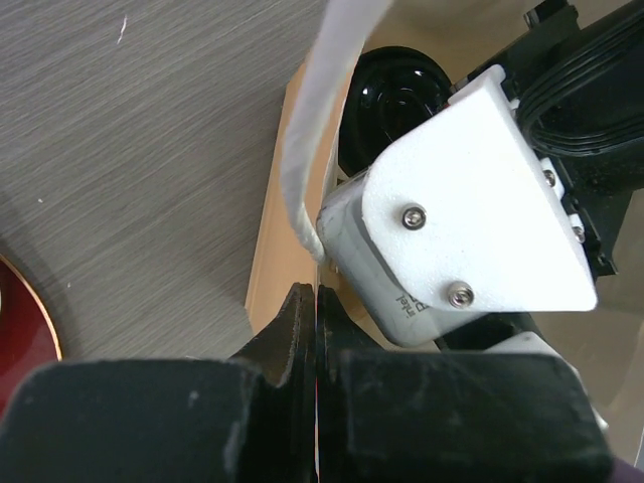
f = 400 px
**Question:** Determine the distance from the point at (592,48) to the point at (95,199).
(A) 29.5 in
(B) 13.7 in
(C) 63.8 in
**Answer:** B

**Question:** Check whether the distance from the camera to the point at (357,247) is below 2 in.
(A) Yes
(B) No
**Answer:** B

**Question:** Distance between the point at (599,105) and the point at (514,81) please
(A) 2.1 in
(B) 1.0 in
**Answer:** B

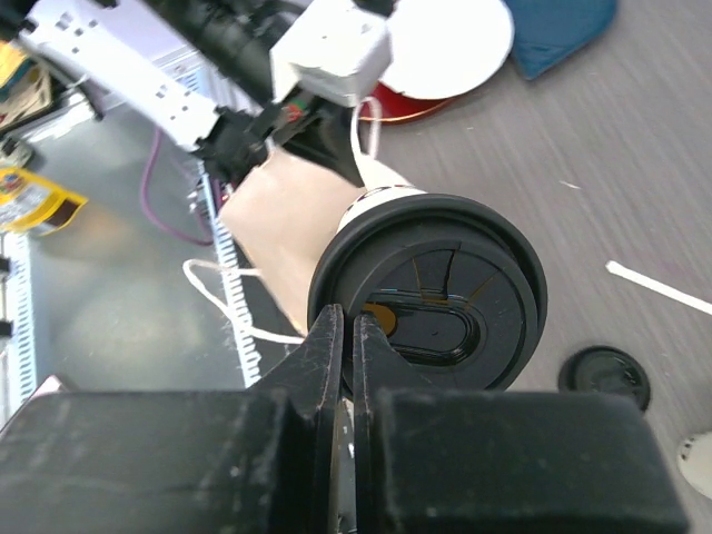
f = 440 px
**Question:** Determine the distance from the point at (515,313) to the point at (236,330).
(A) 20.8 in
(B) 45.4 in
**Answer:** A

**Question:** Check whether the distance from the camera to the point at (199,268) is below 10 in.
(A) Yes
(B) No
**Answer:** B

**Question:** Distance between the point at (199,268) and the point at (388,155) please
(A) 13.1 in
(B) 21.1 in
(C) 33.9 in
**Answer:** A

